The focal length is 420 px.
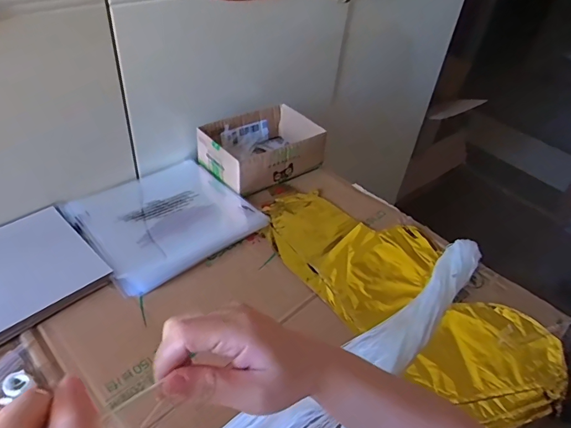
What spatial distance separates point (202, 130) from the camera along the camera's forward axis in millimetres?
686

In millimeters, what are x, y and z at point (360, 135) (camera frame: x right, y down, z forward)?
(234, -244, 1309)

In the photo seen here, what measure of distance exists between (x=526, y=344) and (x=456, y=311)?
8.8 centimetres

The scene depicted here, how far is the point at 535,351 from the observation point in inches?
20.50

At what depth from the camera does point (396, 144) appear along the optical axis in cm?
131.7

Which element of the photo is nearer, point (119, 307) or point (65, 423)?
point (65, 423)

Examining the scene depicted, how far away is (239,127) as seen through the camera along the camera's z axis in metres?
0.746

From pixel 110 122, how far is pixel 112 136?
2.2 cm

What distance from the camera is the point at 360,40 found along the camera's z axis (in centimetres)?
112.4

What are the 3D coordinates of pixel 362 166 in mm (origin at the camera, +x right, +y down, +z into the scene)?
(254, -156, 1383)

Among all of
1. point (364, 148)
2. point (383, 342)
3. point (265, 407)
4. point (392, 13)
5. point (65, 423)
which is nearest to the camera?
point (65, 423)

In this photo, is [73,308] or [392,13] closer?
[73,308]

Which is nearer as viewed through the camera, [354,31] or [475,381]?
[475,381]

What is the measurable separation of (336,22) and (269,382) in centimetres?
73.6

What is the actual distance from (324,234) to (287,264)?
0.260ft

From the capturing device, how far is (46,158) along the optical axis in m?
0.642

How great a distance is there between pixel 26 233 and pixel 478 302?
615 millimetres

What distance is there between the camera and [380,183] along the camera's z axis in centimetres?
141.9

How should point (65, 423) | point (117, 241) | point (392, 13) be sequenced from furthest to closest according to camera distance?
point (392, 13) → point (117, 241) → point (65, 423)

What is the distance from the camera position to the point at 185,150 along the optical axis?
746 mm

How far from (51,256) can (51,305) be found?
7.5cm

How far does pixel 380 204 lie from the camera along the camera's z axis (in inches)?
27.38

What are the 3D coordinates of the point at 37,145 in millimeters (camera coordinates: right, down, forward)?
(-375, -104, 634)
